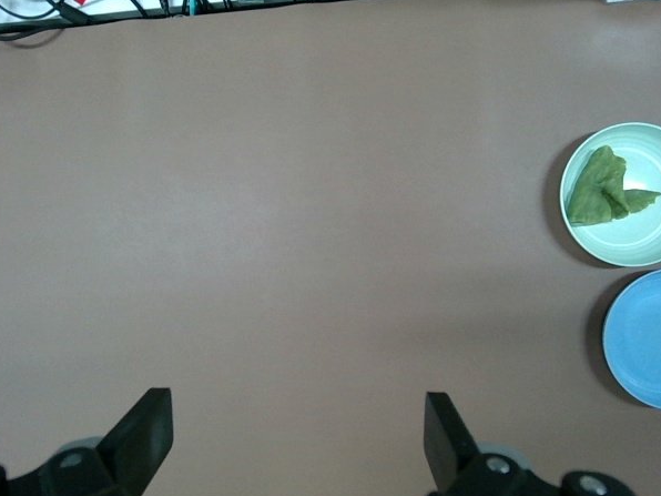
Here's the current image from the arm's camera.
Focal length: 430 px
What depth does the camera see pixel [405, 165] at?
24.6 inches.
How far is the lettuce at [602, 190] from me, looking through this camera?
23.6 inches.
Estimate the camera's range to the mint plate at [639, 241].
24.2 inches.
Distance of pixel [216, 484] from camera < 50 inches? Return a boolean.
True
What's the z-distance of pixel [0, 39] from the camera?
25.2 inches.
